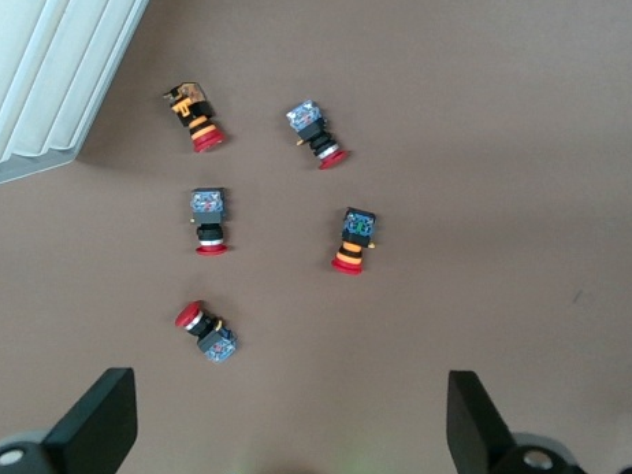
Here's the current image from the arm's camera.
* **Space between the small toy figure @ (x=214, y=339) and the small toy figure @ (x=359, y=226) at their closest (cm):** 15.7 cm
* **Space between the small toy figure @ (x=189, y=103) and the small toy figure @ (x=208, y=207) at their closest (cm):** 4.4 cm
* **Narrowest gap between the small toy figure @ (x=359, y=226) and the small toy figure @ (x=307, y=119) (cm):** 5.4 cm
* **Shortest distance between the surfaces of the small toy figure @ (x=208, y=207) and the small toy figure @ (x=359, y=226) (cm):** 12.8 cm
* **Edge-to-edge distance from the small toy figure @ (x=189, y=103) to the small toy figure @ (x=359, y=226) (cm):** 16.3 cm
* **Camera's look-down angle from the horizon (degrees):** 74°
